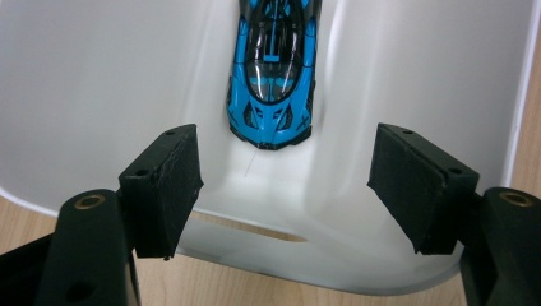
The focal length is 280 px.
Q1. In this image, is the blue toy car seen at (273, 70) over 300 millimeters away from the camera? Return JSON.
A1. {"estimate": false}

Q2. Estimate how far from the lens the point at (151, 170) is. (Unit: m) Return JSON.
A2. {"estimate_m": 0.073}

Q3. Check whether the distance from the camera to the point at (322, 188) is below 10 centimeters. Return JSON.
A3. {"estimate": false}

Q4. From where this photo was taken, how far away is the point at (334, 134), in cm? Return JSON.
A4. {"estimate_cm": 21.2}

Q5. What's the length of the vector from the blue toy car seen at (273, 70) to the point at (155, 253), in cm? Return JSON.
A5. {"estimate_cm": 14.9}

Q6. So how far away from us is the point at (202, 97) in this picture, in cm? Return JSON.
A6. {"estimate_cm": 21.7}

